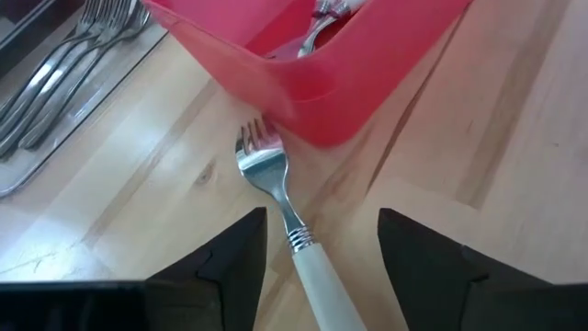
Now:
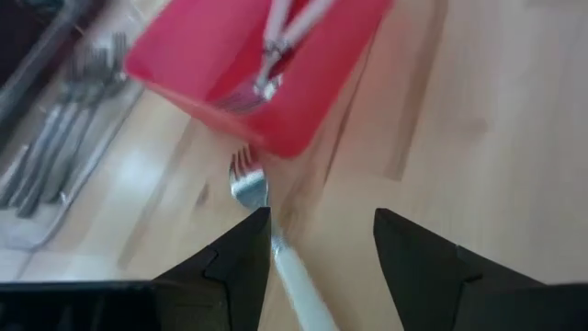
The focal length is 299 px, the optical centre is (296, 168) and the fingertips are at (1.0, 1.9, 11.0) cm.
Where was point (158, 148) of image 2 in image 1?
[164, 108]
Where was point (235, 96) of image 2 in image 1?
[271, 59]
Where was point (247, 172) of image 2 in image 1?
[260, 146]
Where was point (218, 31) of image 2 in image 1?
out of view
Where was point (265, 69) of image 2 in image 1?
[314, 33]
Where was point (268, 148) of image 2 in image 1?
[298, 132]
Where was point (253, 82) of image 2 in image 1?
[298, 45]
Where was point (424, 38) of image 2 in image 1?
[532, 26]
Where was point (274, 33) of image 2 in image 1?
out of view
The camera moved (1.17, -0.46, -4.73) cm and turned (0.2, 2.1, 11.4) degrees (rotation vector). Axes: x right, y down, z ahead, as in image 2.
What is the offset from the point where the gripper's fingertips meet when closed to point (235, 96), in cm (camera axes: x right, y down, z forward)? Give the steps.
Same point in image 1: (271, 59)
Lens distortion: small
With the camera's turn undone = (271, 59) rotated by (-0.2, -2.1, -11.4) degrees = (239, 68)
Parallax in y = 68 - 96 = -28 px
Pixels from centre = 68 - 168 = -100 px
Depth = (focal length * move down - pixels from centre * move ahead) / parallax = (299 * (-0.46) - (-100) * (-4.73)) / (-28) = (-137.54 - 473) / (-28) = -610.54 / (-28) = 21.8 cm
Right of the camera = (x - centre x) * depth / focal length = (235 - 296) * 21.8 / 299 = -4.4 cm
Down from the camera = (y - centre y) * depth / focal length = (96 - 168) * 21.8 / 299 = -5.2 cm
Offset = (right, down, depth) - fingertips = (-4.4, -5.2, 21.8) - (1.0, 1.9, 11.0) = (-5.4, -7.1, 10.8) cm
Between the fingers? no
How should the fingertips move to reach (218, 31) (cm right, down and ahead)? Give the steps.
Same point in image 1: out of view, so can't triangulate
Depth ~ 24.3 cm
Right of the camera = (x - centre x) * depth / focal length = (218 - 296) * 24.3 / 299 = -6.3 cm
Down from the camera = (y - centre y) * depth / focal length = (31 - 168) * 24.3 / 299 = -11.1 cm
Offset = (right, down, depth) - fingertips = (-6.3, -11.1, 24.3) - (1.0, 1.9, 11.0) = (-7.3, -13.0, 13.3) cm
Between the fingers? no
